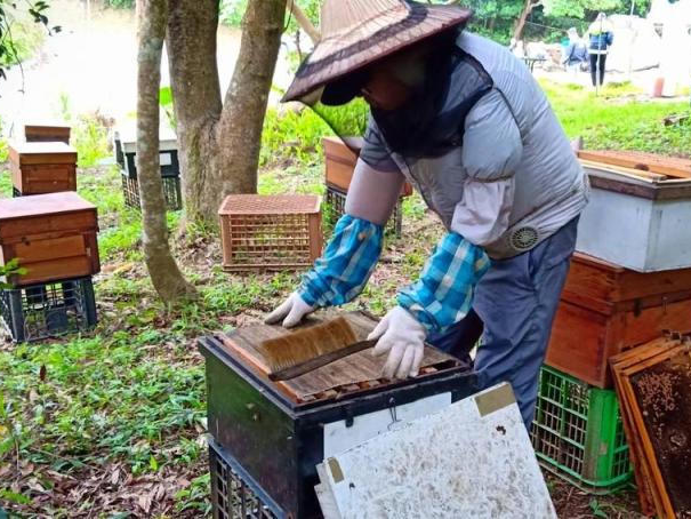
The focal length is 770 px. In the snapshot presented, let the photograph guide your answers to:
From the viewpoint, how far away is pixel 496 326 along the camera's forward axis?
247 centimetres

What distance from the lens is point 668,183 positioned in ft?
8.47

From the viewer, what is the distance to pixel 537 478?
1777mm

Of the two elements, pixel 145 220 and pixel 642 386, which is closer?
pixel 642 386

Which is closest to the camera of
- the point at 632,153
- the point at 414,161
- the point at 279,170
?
the point at 414,161

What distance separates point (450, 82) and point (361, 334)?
740 millimetres

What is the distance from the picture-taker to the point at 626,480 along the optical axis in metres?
2.97

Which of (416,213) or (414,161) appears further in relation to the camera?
(416,213)

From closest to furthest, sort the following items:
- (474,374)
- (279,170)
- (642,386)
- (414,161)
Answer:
(474,374), (414,161), (642,386), (279,170)

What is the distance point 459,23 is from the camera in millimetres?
2028

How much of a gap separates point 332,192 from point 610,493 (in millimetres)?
4301

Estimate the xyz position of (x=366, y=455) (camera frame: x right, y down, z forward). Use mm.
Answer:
(44, 413, 1620)

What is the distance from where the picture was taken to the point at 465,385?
6.34ft

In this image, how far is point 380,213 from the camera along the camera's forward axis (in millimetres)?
2439

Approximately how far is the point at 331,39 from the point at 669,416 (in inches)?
73.7

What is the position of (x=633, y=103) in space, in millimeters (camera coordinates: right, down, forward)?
(5570, -3027, 14389)

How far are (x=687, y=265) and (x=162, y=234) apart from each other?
3276mm

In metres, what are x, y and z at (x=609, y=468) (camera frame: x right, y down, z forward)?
(1.02, 0.81, 2.90)

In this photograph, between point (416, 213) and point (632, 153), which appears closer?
point (632, 153)

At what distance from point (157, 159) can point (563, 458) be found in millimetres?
3011

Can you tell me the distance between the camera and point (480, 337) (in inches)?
114

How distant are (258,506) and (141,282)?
4.03 m

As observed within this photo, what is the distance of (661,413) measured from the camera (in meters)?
2.78
